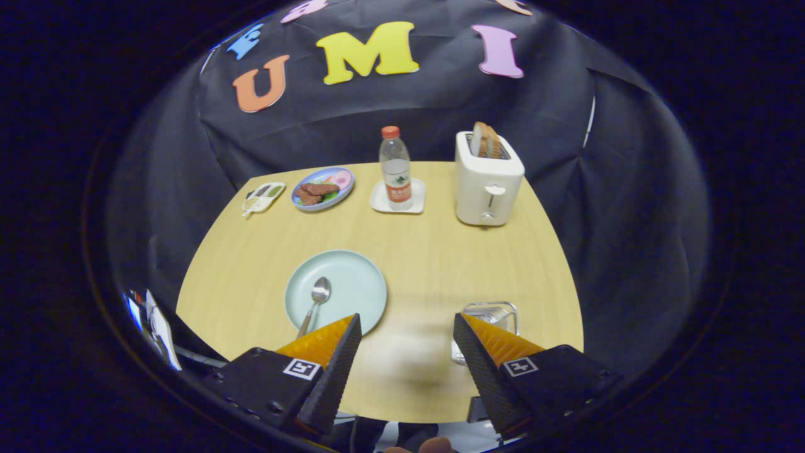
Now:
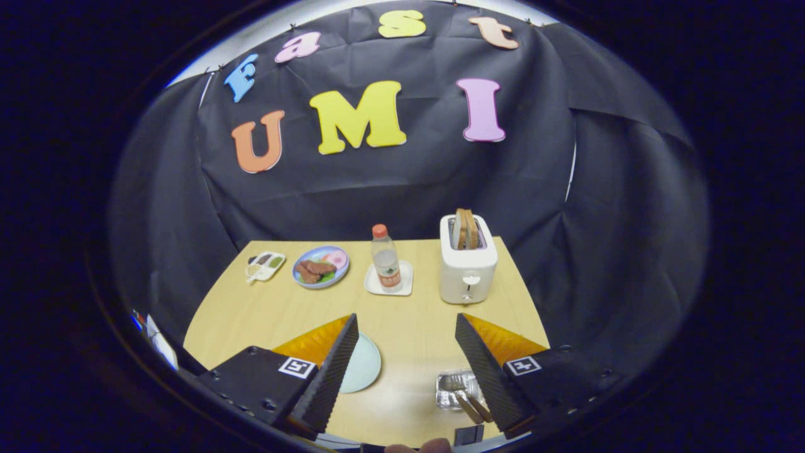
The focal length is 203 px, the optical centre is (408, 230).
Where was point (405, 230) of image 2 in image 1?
[417, 152]
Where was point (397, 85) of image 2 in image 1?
[410, 25]
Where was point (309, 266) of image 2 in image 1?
[310, 188]
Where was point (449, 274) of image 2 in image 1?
[469, 184]
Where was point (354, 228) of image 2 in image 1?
[360, 151]
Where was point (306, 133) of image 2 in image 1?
[311, 68]
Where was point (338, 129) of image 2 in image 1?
[346, 62]
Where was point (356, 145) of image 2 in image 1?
[364, 73]
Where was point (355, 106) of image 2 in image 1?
[364, 41]
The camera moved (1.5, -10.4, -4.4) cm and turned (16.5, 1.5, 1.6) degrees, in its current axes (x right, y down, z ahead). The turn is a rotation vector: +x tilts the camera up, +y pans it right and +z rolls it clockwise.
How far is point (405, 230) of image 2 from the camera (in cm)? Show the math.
Match in image 1: (417, 152)
Lens distortion: too large to triangulate
Depth by eye ≈ 85.3 cm
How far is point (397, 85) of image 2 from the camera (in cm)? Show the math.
Match in image 1: (410, 25)
Lens distortion: too large to triangulate
Depth by eye ≈ 54.2 cm
